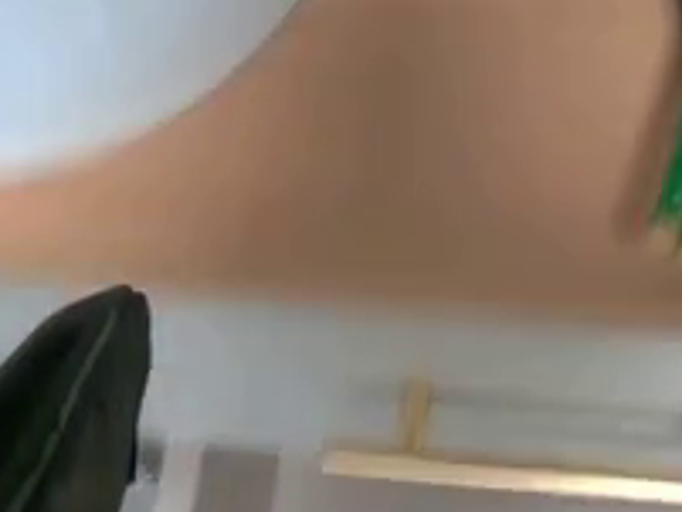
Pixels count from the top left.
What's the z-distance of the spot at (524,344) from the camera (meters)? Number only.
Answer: 0.238
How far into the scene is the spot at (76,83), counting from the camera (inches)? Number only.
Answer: 9.8
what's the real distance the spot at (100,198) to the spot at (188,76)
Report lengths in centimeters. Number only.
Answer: 3.4
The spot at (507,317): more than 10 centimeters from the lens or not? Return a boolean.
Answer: True
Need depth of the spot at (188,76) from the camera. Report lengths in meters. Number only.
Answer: 0.260
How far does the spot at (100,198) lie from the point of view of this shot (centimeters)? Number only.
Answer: 25.8
